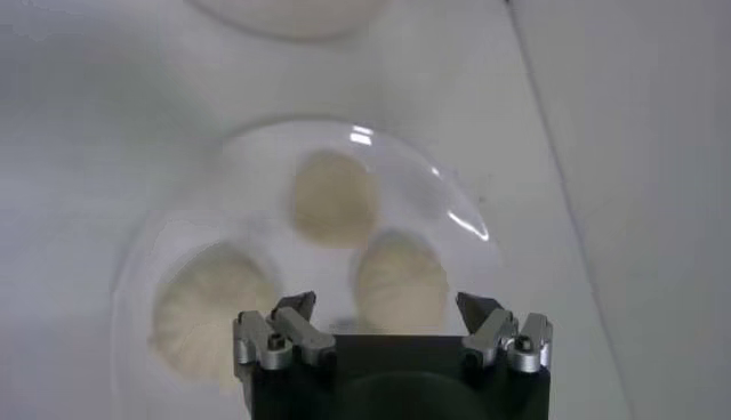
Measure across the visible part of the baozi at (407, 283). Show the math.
Real size ≈ 8.7 cm
Endpoints: (354, 283), (448, 283)
Apparent size = 448 - 354 = 94 px
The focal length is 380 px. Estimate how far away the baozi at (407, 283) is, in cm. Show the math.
Distance = focal length * real size / apparent size = 380 * 8.7 / 94 = 35.2 cm
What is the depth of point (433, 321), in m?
0.328
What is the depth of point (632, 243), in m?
0.367
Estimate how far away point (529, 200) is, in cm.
38.9
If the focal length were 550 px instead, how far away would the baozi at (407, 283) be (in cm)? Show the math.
Distance = focal length * real size / apparent size = 550 * 8.7 / 94 = 50.9 cm
